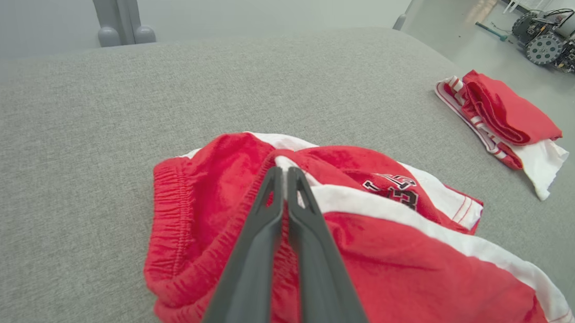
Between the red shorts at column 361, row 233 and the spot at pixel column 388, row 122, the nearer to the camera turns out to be the red shorts at column 361, row 233.
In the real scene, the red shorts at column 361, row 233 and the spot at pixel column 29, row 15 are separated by sixty-six centimetres, point to point.
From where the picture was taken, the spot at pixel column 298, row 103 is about twenty-eight centimetres away.
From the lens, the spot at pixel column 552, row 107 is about one hundred sixty centimetres away.
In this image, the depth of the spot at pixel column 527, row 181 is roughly thirty-three centimetres.
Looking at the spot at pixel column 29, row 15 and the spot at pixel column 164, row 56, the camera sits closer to the spot at pixel column 164, row 56.
